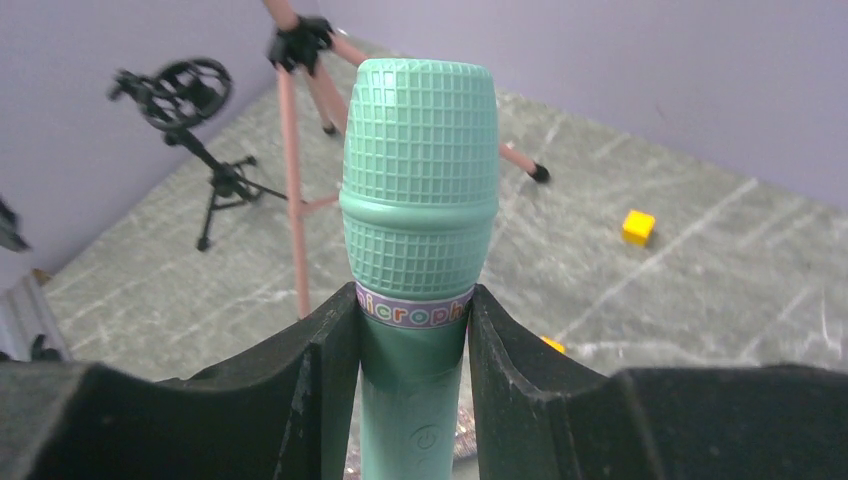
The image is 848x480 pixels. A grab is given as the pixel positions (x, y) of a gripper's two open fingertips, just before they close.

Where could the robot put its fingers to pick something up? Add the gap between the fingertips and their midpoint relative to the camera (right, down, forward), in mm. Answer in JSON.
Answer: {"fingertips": [[616, 224], [659, 241]], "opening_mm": 47, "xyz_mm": [227, -6, 477]}

